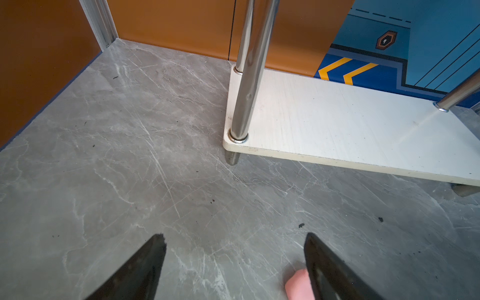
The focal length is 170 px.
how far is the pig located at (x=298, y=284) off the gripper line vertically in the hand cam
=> down: 0.128 meters
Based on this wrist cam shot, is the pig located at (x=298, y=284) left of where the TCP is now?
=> no
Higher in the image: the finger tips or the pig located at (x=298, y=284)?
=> the finger tips
